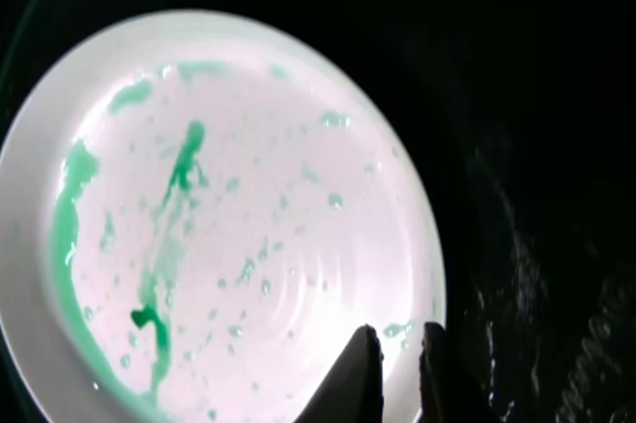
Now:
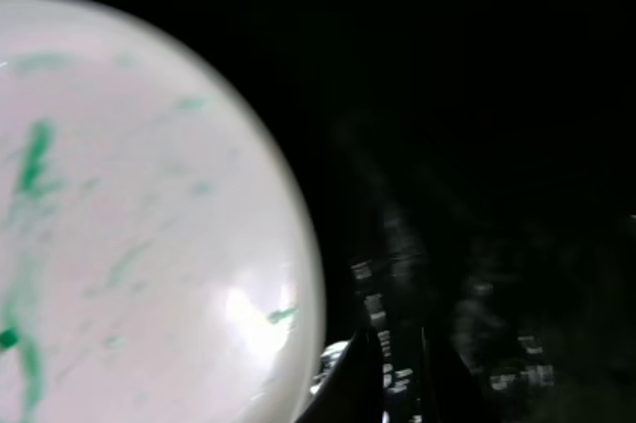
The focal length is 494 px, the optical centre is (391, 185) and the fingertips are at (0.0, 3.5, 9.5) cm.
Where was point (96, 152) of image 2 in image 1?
[242, 155]
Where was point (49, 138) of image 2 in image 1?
[201, 138]
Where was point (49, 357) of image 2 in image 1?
[179, 336]
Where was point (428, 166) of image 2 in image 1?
[564, 199]
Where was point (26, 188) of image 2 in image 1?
[178, 182]
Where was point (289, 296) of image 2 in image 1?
[408, 313]
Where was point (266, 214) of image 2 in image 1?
[395, 230]
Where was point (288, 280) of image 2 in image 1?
[409, 296]
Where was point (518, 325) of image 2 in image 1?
out of view
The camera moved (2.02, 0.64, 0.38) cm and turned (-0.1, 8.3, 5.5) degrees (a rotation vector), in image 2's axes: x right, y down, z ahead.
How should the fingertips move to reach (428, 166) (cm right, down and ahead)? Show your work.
Match in image 1: (564, 199)
Lens distortion: small
Corrected for the turn = (564, 199) rotated by (0.1, -8.3, -5.5) degrees = (488, 185)
Shift in x = 488 - 428 = 60 px
Pixels from centre = 488 - 391 = 97 px
Depth = (focal length * move right - pixels from centre * move ahead) / shift = (494 * 2.02 - 97 * 0.38) / 60 = (997.88 - 36.86) / 60 = 961.02 / 60 = 16.0 cm
Right of the camera = (x - centre x) * depth / focal length = (428 - 391) * 16.0 / 494 = 1.2 cm
Down from the camera = (y - centre y) * depth / focal length = (166 - 185) * 16.0 / 494 = -0.6 cm
From the fingertips = (right, down, depth) - fingertips = (1.2, -0.6, 16.0) - (0.0, 3.5, 9.5) = (1.2, -4.1, 6.5) cm
Is that point where the fingertips would close? no
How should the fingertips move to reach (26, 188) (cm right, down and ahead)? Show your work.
Match in image 1: (178, 182)
Lens distortion: small
Corrected for the turn = (178, 182) rotated by (0.1, -8.3, -5.5) degrees = (88, 207)
Shift in x = 88 - 26 = 62 px
Pixels from centre = 88 - 391 = -303 px
Depth = (focal length * move right - pixels from centre * move ahead) / shift = (494 * 2.02 - (-303) * 0.38) / 62 = (997.88 - (-115.14)) / 62 = 1113.02 / 62 = 18.0 cm
Right of the camera: about -13.5 cm
Down from the camera: about 0.1 cm
From the fingertips = (right, down, depth) - fingertips = (-13.5, 0.1, 18.0) - (0.0, 3.5, 9.5) = (-13.5, -3.4, 8.5) cm
Is that point where the fingertips would close? no
